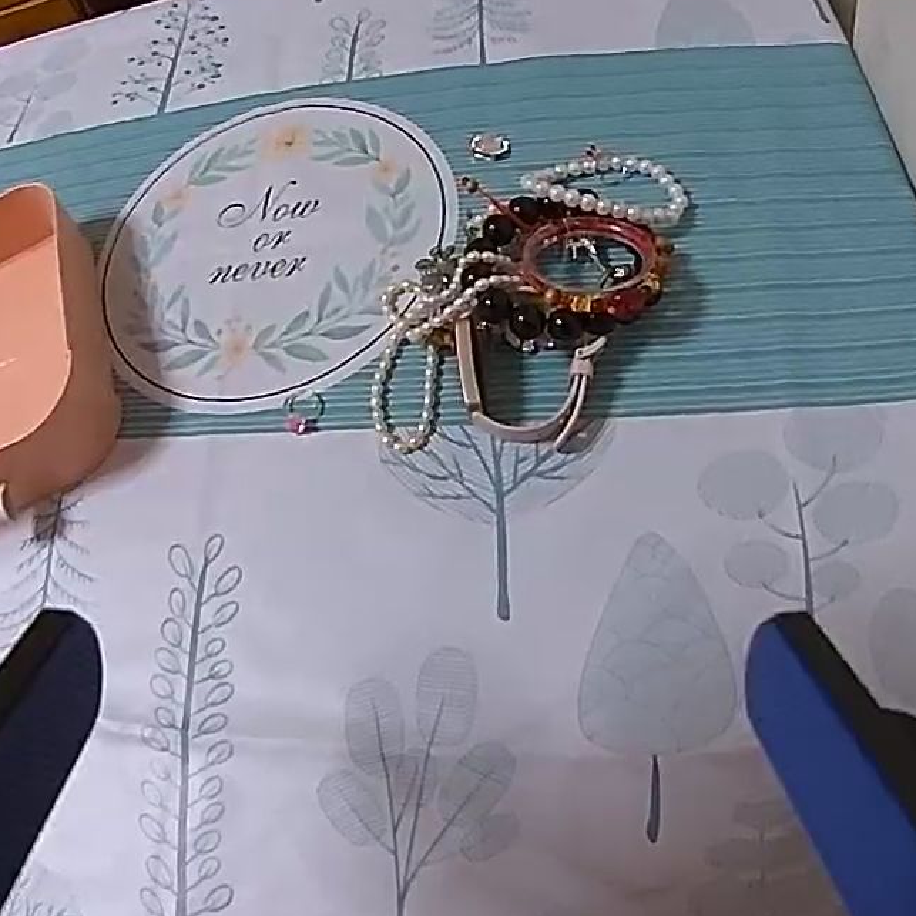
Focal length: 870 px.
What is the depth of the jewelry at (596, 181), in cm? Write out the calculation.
Real size ≈ 7.6 cm
Edges: (541, 170), (689, 200)
Size in the image = √((689 − 541)² + (200 − 170)²) = 151 px
Depth = focal length × real size ÷ size in the image = 870 × 7.6 ÷ 151 = 43.8 cm
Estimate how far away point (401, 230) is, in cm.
43.7
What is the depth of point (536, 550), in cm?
34.2
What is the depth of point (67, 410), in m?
0.376
